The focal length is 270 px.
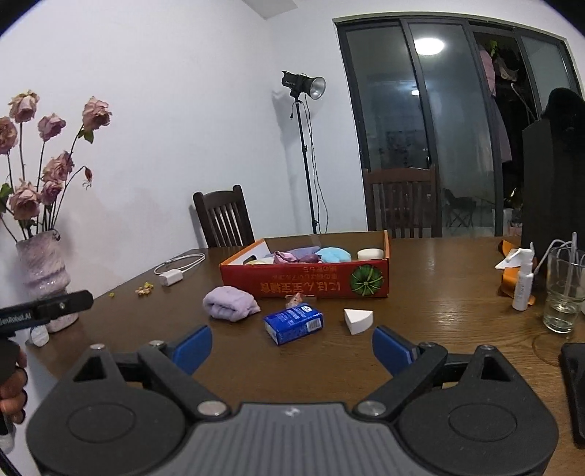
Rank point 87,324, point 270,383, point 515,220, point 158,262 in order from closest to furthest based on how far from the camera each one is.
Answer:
1. point 270,383
2. point 87,324
3. point 158,262
4. point 515,220

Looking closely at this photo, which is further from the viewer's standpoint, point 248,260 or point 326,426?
point 248,260

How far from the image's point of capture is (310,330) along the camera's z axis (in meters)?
0.379

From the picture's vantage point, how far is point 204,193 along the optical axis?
1189 mm

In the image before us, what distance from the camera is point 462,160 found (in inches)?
69.01

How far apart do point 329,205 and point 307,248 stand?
1.531 m

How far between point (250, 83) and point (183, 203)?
1.096 metres

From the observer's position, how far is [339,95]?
5.872 feet

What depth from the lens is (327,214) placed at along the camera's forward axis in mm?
2135

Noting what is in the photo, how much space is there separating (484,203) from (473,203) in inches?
3.88

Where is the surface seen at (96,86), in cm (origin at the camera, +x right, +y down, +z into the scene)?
(-66.2, -59.9, 57.6)

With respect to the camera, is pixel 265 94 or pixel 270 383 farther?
pixel 265 94

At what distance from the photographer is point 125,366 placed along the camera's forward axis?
0.253ft

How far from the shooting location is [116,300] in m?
0.628

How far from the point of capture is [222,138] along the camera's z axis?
4.280 feet

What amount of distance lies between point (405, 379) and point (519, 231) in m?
3.252

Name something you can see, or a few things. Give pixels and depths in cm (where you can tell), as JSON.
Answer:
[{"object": "glass", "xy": [563, 289]}, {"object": "rolled lilac towel", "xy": [231, 303], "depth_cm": 43.8}, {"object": "red cardboard box", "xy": [307, 282], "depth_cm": 47.8}, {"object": "blue packet", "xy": [294, 324], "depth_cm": 36.6}, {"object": "vase", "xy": [44, 278]}, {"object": "white wedge", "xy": [358, 319], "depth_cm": 36.2}]

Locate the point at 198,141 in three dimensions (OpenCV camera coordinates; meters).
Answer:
(-0.448, -0.574, 1.125)
